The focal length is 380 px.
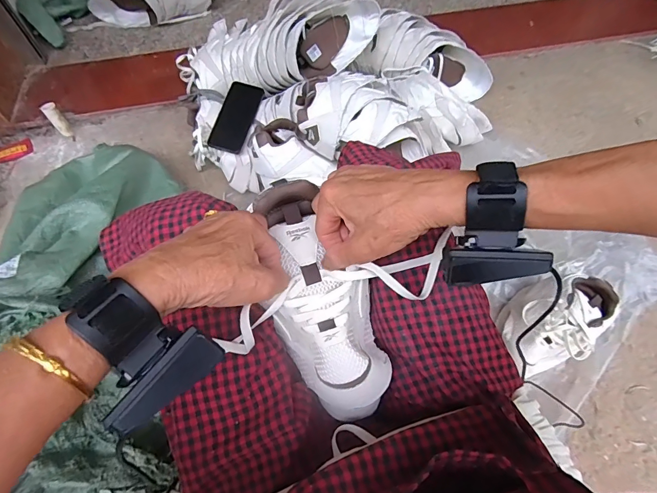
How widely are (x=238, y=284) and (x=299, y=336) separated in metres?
0.124

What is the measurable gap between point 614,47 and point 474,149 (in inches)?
21.58

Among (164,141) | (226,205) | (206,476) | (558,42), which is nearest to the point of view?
(206,476)

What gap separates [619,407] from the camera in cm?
70.4

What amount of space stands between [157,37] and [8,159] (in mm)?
502

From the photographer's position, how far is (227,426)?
34.0 cm

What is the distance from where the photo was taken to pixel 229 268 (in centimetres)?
25.7

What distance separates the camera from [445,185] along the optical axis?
25.1 centimetres

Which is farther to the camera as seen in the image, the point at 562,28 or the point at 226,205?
the point at 562,28

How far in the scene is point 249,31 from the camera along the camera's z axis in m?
0.840

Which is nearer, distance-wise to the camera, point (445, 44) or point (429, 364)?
point (429, 364)

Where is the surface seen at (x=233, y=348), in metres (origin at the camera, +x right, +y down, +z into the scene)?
(-0.084, 0.091, 0.340)

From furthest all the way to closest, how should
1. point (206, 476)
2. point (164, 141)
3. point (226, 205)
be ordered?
1. point (164, 141)
2. point (226, 205)
3. point (206, 476)

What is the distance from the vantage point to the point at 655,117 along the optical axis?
38.50 inches

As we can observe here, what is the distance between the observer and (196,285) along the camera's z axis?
24.2 cm

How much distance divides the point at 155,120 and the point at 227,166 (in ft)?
0.916

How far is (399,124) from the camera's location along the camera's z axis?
26.07 inches

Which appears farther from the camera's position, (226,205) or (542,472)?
(226,205)

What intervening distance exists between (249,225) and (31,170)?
3.012ft

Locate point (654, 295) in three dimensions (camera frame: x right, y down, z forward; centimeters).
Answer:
(65.7, 9.8, 76.7)

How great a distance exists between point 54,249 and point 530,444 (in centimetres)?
65.6

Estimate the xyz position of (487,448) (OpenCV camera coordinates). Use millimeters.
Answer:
(124, 157, 297)

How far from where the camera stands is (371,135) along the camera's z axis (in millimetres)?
653
